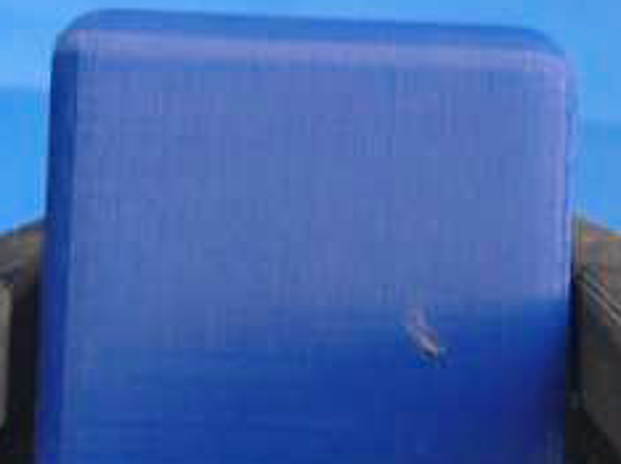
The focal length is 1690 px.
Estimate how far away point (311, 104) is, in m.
0.137
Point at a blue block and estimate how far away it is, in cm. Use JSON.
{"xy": [306, 279], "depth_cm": 13.6}
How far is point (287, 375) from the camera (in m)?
0.135
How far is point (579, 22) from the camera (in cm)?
34.5
